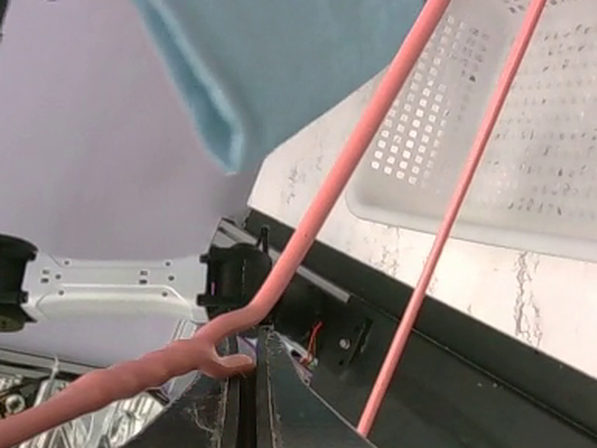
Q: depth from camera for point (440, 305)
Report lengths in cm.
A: It's 57.7 cm away.
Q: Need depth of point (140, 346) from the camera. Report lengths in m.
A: It's 0.955 m away.
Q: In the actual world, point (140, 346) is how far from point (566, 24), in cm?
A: 73.1 cm
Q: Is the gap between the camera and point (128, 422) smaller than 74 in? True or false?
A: True
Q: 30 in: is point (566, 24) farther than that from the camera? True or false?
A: False
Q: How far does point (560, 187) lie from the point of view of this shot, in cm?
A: I'd say 51.5 cm.
